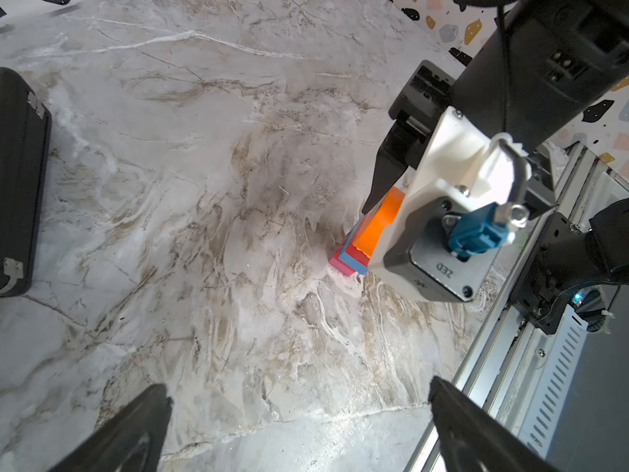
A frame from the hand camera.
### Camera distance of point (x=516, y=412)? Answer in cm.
33.1

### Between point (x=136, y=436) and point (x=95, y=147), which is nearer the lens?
point (x=136, y=436)

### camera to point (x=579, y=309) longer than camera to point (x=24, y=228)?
yes

